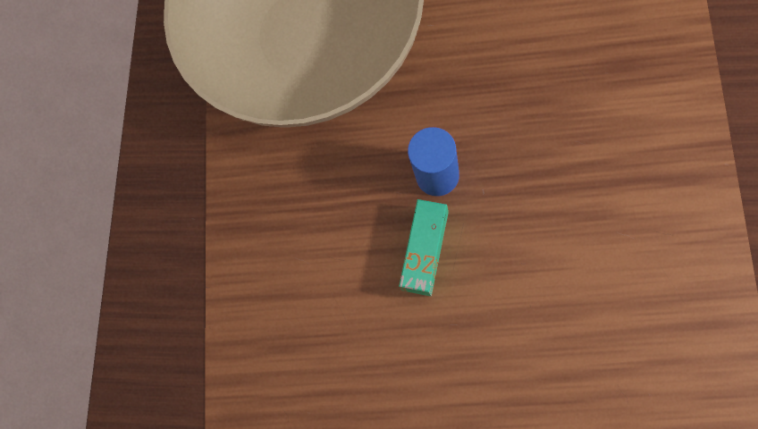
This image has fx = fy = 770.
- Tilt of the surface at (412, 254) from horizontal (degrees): 0°
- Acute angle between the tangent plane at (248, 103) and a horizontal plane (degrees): 46°
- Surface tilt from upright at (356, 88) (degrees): 52°
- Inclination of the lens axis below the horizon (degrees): 74°
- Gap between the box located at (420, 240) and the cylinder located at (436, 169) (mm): 9 mm
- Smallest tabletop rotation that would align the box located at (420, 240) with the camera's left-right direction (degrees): 78°
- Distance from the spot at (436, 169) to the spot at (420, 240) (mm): 52 mm
